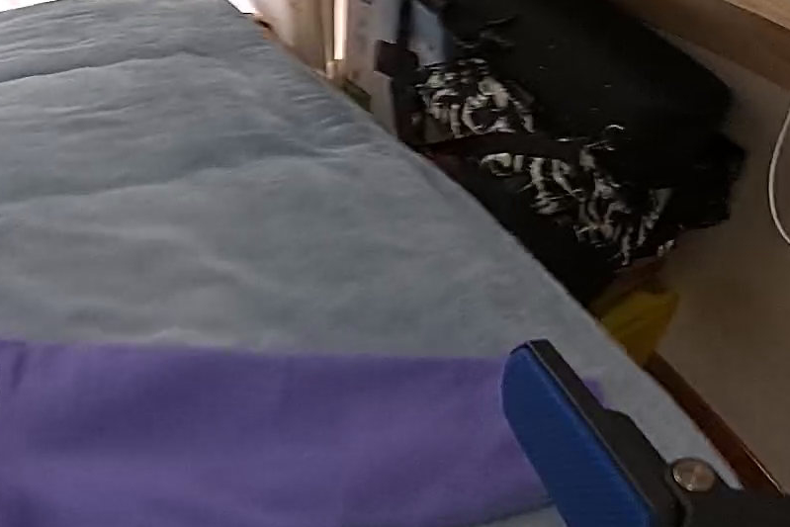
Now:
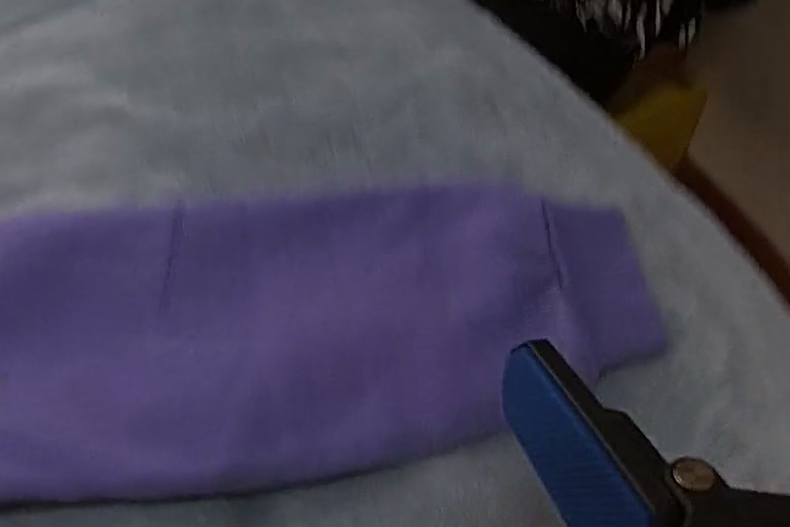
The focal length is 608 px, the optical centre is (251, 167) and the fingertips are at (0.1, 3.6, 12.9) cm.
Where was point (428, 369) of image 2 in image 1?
[471, 474]
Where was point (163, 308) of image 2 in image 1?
[279, 424]
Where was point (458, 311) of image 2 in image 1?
[490, 443]
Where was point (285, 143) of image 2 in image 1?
[364, 319]
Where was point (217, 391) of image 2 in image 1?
[324, 480]
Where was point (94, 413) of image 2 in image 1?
[231, 490]
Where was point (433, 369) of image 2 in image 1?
[474, 474]
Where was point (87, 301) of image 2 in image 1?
[217, 413]
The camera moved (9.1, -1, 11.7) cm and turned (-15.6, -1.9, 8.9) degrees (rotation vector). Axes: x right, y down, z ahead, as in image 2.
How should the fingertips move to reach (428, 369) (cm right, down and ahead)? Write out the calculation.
Match in image 1: (471, 474)
Lens distortion: too large to triangulate
Estimated depth ≈ 22.8 cm
Right of the camera ≈ 7.2 cm
Down from the camera ≈ 8.2 cm
Offset = (right, down, depth) − fingertips = (7.2, 8.2, 22.8) − (0.1, 3.6, 12.9) = (7.1, 4.6, 9.9) cm
Between the fingers? no
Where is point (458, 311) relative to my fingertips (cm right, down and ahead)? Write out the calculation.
Match in image 1: (490, 443)
Lens distortion: too large to triangulate
Estimated depth ≈ 24.4 cm
Right of the camera ≈ 8.9 cm
Down from the camera ≈ 6.2 cm
Offset = (right, down, depth) − fingertips = (8.9, 6.2, 24.4) − (0.1, 3.6, 12.9) = (8.8, 2.6, 11.5) cm
Between the fingers? no
